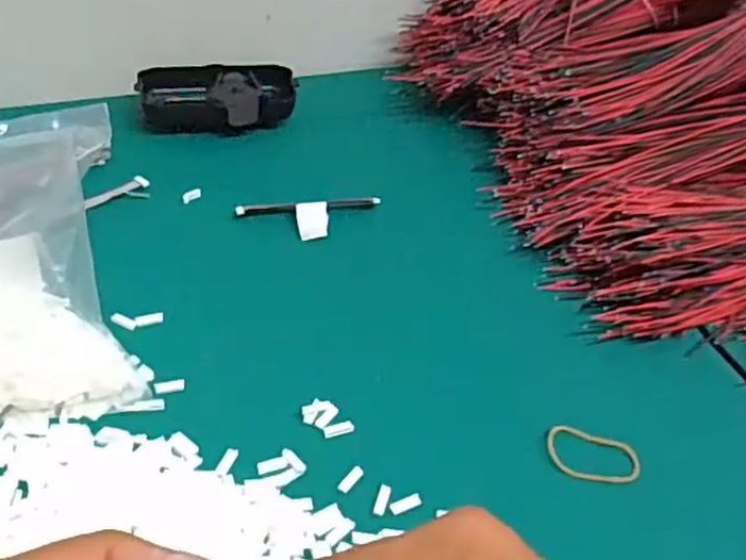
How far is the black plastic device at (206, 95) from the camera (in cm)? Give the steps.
Endpoints: (139, 99), (296, 99)
Physical size: about 11.1 cm
Size in the image = 296 - 139 = 157 px
Focal length: about 750 px
Depth = focal length * physical size / size in the image = 750 * 11.1 / 157 = 53.0 cm
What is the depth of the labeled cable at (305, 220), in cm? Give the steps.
Endpoints: (233, 212), (380, 203)
Physical size: about 8.9 cm
Size in the image = sqrt((380 - 233)^2 + (212 - 203)^2) = 147 px
Depth = focal length * physical size / size in the image = 750 * 8.9 / 147 = 45.4 cm
